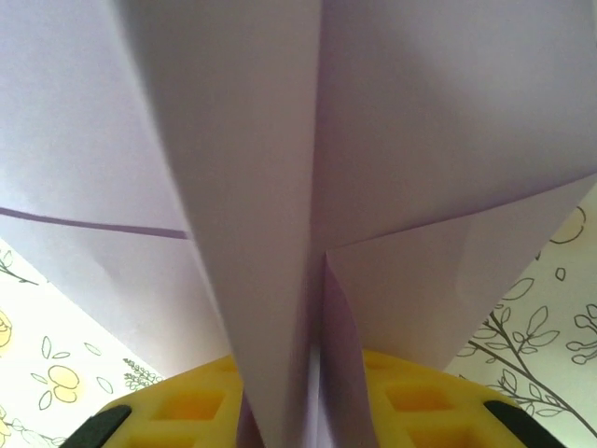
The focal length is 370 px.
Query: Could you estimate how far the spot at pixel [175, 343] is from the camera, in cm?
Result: ~9.3cm
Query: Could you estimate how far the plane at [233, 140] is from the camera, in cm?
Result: ~6.9cm
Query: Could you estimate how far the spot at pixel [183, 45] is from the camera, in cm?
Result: ~6.4cm
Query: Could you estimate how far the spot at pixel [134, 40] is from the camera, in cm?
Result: ~6.6cm
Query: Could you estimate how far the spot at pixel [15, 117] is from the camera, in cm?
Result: ~7.7cm
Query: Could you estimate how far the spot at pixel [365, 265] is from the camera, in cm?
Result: ~8.0cm
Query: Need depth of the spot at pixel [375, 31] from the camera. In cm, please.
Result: ~6.5cm
